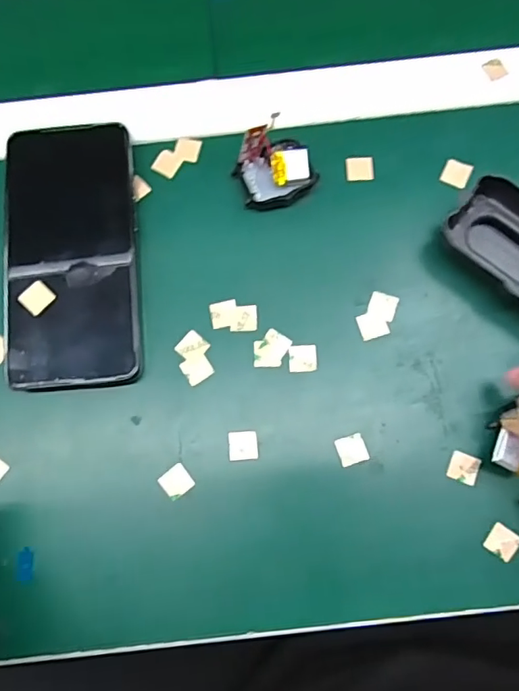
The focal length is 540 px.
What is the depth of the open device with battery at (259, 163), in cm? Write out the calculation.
Edge pixels: (231, 174), (318, 174)
Actual size parallel to the image plane ≈ 5.2 cm
Size in pixels = 318 - 231 = 87 px
Depth = focal length * actual size / size in pixels = 540 * 5.2 / 87 = 32.3 cm
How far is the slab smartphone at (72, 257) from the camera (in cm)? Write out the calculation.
Edge pixels: (74, 126), (76, 388)
Actual size parallel to the image plane ≈ 15.9 cm
Size in pixels = sqrt((76 - 74)^2 + (388 - 126)^2) = 262 px
Depth = focal length * actual size / size in pixels = 540 * 15.9 / 262 = 32.8 cm
